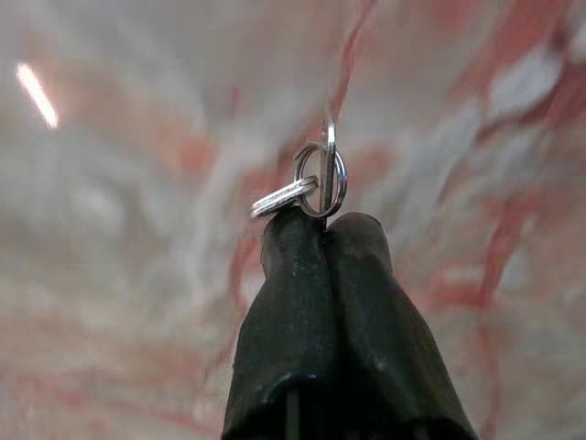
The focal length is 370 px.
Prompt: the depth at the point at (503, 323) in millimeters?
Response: 267 millimeters.

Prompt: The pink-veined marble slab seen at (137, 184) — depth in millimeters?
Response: 197 millimeters.

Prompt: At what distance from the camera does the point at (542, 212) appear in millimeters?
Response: 206 millimeters.

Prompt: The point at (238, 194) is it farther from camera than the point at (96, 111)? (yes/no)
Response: Yes.

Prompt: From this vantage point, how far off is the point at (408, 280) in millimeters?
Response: 241 millimeters.

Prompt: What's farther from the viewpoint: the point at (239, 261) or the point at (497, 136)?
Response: The point at (239, 261).

